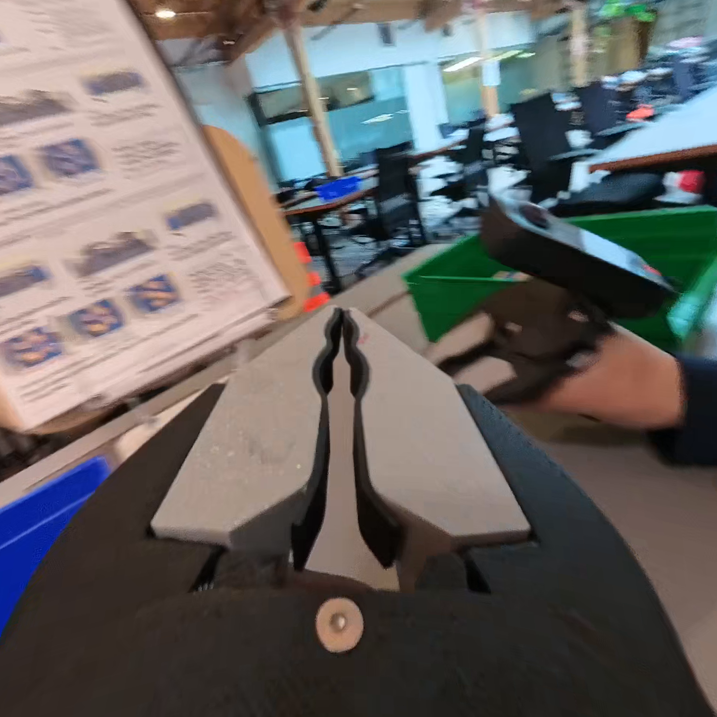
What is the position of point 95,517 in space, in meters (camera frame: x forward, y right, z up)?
(0.065, -0.044, -0.026)

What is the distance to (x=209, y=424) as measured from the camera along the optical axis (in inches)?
3.28

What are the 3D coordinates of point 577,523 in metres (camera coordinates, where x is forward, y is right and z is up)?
(0.068, 0.036, -0.027)

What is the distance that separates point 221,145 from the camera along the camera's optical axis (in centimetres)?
44.3

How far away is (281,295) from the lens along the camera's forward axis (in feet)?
1.533

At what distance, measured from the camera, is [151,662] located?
0.047m

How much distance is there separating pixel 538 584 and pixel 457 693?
0.021 meters

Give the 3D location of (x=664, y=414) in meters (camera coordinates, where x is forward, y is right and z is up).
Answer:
(0.269, 0.199, -0.035)

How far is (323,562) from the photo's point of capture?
0.304m

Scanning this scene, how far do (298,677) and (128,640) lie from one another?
21 millimetres

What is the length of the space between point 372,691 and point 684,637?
25.7cm

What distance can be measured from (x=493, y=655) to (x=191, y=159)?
0.497m

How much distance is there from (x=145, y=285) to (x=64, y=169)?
5.03 inches

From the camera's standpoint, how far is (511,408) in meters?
0.400

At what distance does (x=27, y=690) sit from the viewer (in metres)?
0.047

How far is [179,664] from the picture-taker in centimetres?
4.7

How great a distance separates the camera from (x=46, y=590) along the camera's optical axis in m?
0.056

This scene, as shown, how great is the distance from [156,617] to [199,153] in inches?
19.10
